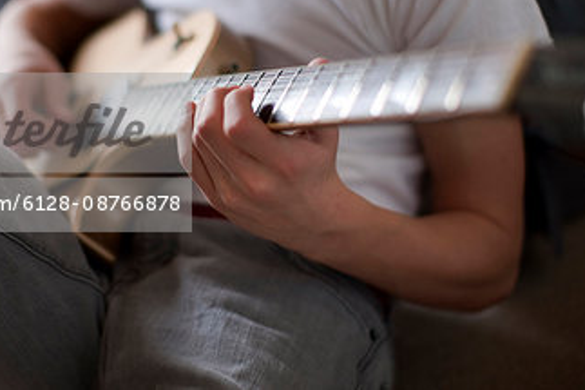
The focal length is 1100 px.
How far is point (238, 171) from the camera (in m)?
0.990
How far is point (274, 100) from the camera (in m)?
0.974
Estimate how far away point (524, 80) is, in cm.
81.7
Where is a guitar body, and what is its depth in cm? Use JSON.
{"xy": [156, 57], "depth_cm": 130.3}
